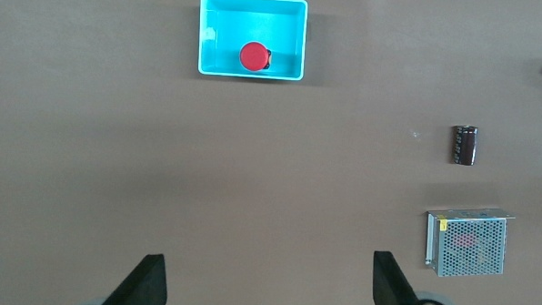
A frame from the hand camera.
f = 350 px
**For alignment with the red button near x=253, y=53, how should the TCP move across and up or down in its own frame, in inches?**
left: 1.7 inches and up: 5.3 inches

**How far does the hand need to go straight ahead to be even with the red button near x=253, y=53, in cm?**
roughly 32.0 centimetres

